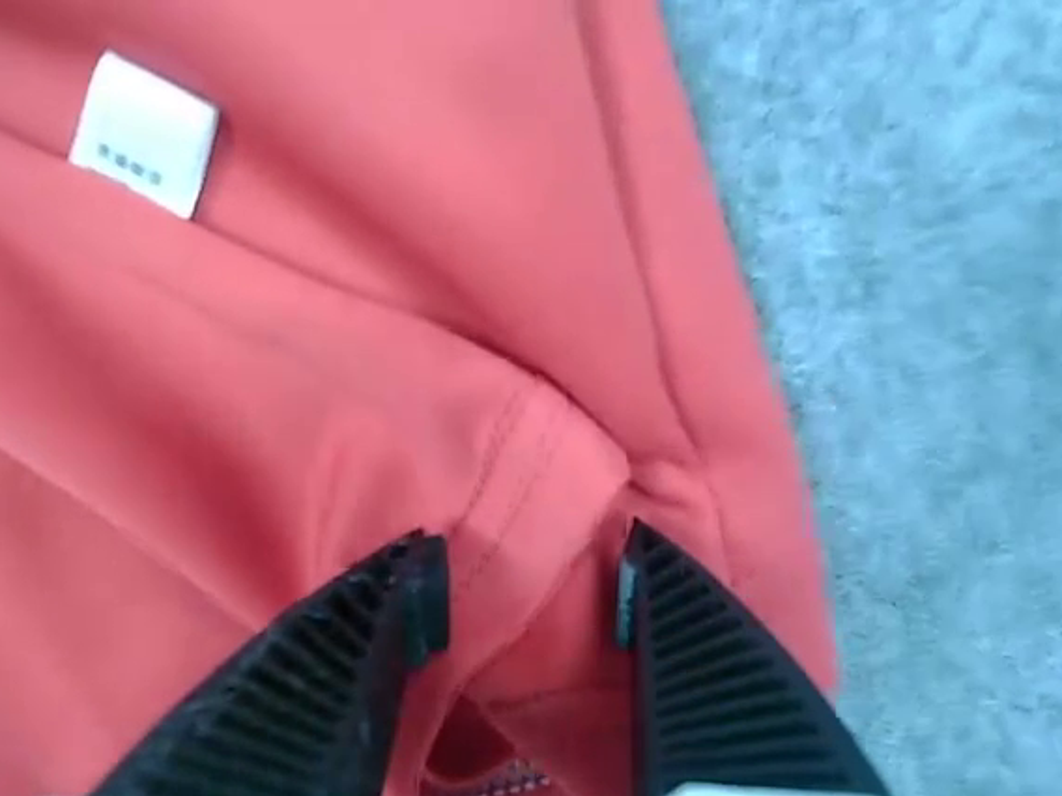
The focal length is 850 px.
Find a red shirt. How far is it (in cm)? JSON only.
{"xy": [281, 372], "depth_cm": 13.2}
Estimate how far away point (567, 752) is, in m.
0.139
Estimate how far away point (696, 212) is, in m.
0.119
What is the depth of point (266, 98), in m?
0.116
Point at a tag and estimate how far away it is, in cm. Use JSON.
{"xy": [143, 137], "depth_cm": 12.0}
